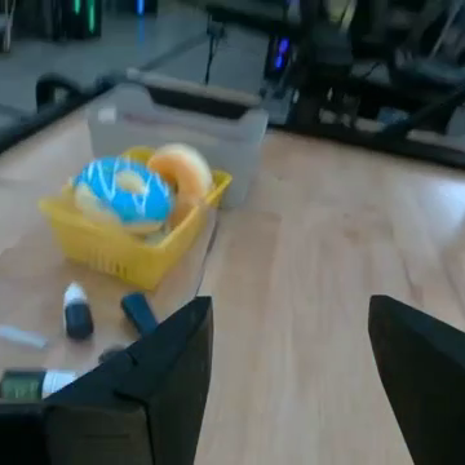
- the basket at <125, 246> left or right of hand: Left
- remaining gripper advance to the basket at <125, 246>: 0.206m
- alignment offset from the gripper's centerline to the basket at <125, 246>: 0.108m left, 0.062m down
